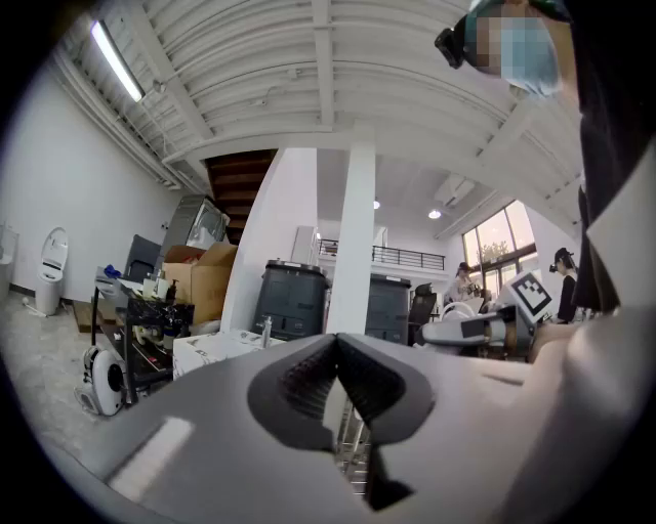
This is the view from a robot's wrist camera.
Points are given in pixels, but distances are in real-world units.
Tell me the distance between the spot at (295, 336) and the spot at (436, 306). 1.60m.
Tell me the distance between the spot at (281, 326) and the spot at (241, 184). 2.25m.
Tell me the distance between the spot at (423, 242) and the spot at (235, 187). 7.01m.
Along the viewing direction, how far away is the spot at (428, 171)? 3.86m.
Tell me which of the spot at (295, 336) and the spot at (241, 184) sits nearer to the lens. The spot at (295, 336).
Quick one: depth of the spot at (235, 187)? 2.18m.
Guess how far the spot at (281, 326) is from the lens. 1.08m.
